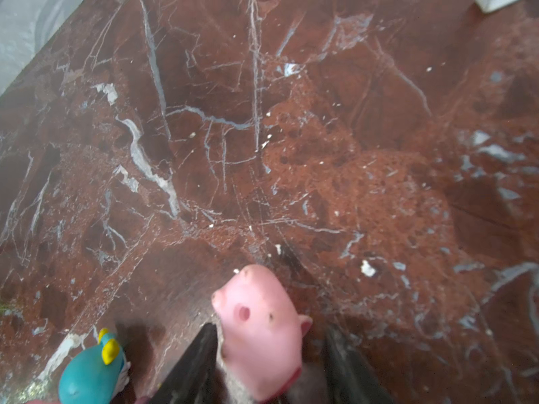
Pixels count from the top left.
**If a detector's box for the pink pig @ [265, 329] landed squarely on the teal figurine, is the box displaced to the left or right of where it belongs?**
left

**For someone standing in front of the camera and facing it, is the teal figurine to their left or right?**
right

